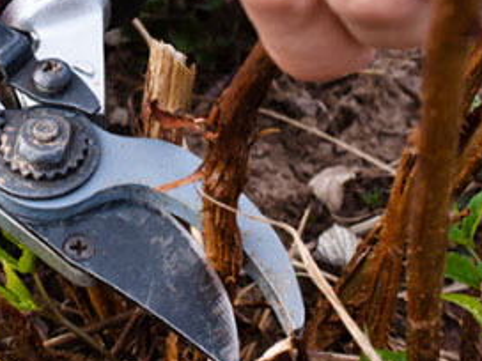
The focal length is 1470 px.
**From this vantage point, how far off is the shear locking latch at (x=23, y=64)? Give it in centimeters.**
42.5cm.

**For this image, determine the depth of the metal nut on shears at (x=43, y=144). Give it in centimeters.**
39.7cm.

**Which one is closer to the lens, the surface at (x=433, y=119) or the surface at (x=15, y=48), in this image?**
The surface at (x=433, y=119).

